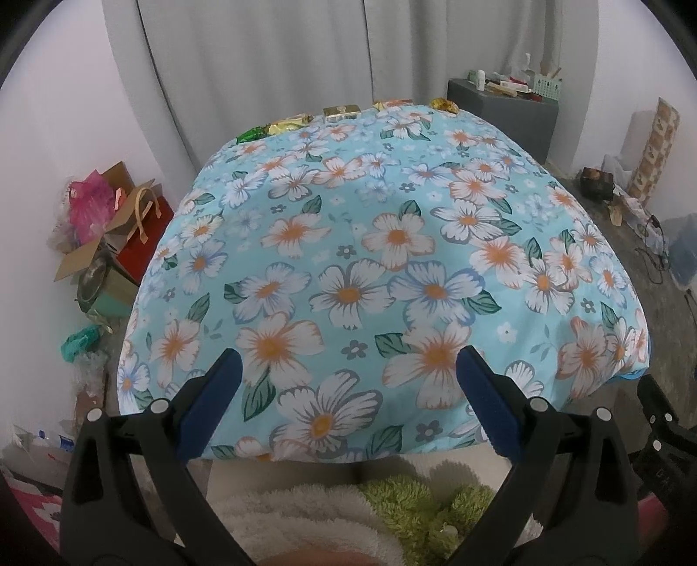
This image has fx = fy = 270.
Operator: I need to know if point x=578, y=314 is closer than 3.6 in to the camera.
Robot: no
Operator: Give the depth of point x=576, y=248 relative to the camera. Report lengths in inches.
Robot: ~8.4 in
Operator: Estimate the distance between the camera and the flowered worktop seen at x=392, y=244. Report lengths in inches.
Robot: ~9.3 in
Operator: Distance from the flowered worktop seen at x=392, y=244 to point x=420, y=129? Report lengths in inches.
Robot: ~10.6 in
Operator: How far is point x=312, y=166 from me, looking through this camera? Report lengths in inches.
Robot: ~13.5 in
